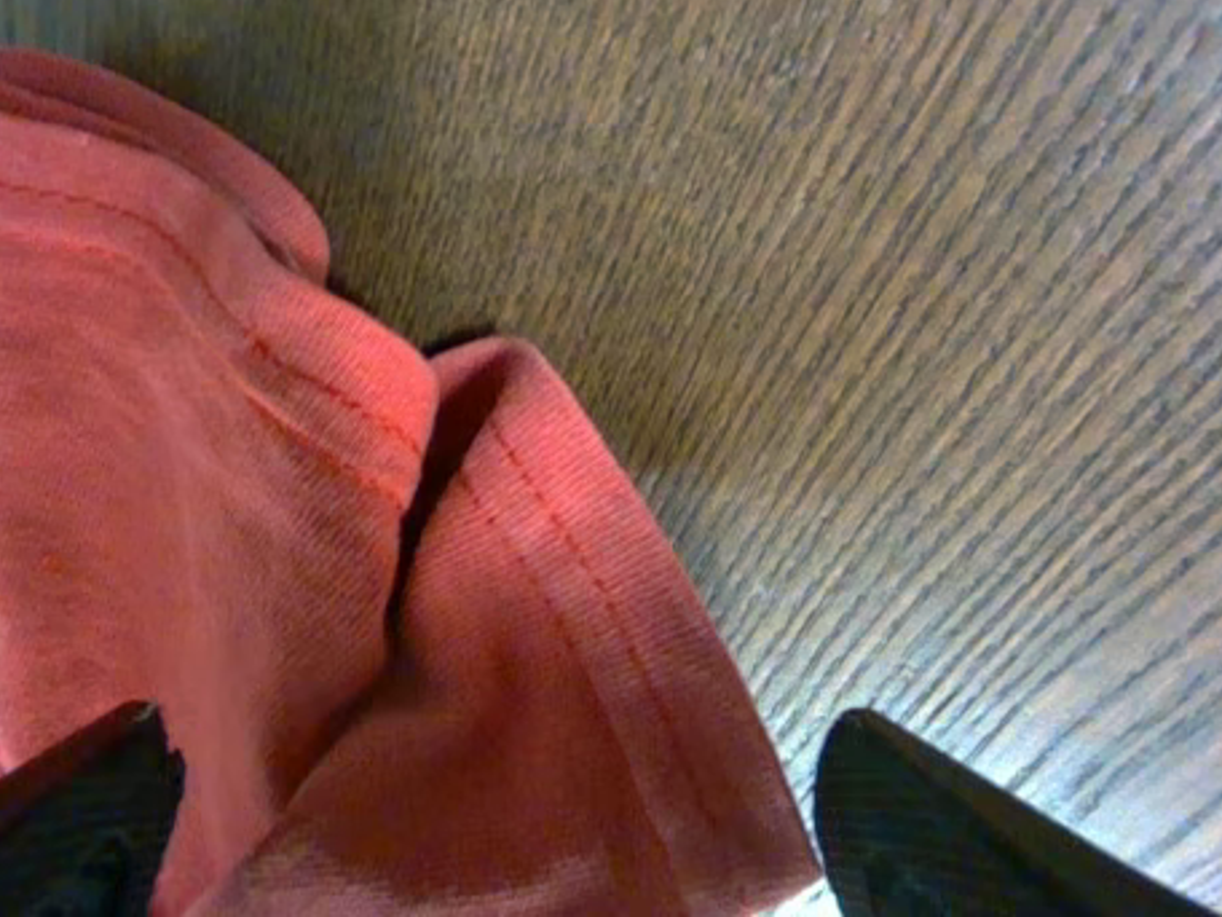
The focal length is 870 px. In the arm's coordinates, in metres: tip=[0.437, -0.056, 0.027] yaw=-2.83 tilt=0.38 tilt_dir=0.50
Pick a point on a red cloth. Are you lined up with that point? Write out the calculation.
Red cloth: pixel (314, 537)
Going straight down, the gripper lands at: (491, 751)
Gap right in the image ≈ -0.026 m
Gap up in the image ≈ 0.016 m
Image right, in the arm's axes = (cos(yaw), sin(yaw)) = (cos(-2.83), sin(-2.83)) = (-0.952, -0.307)
Image up, in the arm's axes = (-sin(yaw), cos(yaw)) = (0.307, -0.952)
Move = gap right × image right + gap up × image up = -0.026 × (-0.952, -0.307) + 0.016 × (0.307, -0.952) = (0.030, -0.007) m
Target = tip + move = (0.437, -0.056) + (0.030, -0.007) = (0.467, -0.063) m
Distance to move = √(0.030² + (-0.007)²) = 0.031 m
Lined up (within 0.02 m)? 0.031 ≥ 0.02, so no
